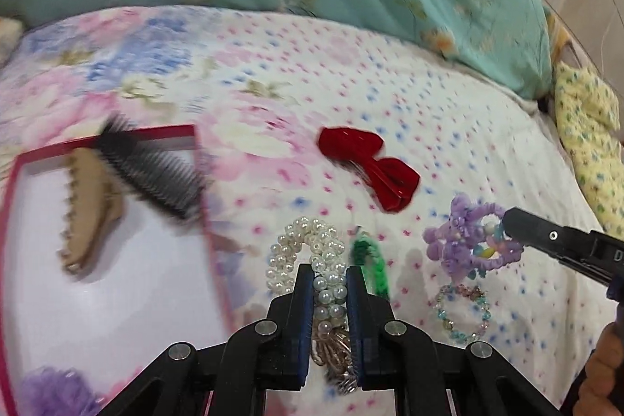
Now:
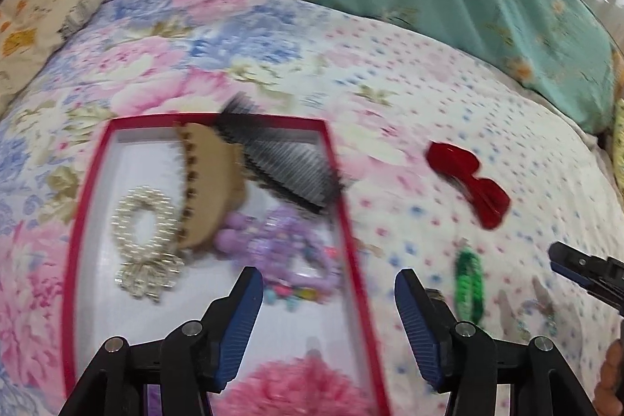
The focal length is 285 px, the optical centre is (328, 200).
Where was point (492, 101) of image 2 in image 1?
[407, 77]
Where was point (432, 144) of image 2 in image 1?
[323, 131]
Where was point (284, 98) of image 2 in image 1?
[166, 108]
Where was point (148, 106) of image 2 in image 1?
[50, 137]
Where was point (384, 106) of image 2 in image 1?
[273, 99]
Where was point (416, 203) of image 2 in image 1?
[299, 195]
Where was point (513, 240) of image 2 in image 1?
[424, 220]
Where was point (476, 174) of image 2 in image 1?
[378, 155]
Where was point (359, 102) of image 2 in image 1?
[244, 99]
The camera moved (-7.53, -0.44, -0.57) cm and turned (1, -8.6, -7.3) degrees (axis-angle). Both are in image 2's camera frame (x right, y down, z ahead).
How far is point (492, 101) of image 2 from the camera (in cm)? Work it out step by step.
In image 1: (407, 77)
Lens distortion: too large to triangulate
Depth by eye: about 46.4 cm
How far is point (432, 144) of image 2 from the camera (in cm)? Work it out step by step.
In image 1: (323, 131)
Lens distortion: too large to triangulate
Depth by eye: about 33.3 cm
